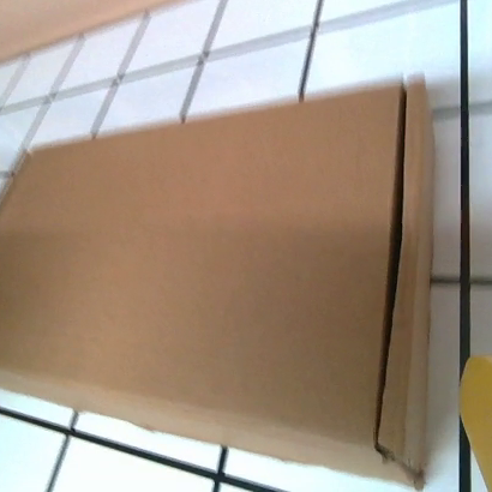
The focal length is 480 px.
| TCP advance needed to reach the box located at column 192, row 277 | 11.4 cm |
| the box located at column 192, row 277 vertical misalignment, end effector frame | 5.4 cm down |
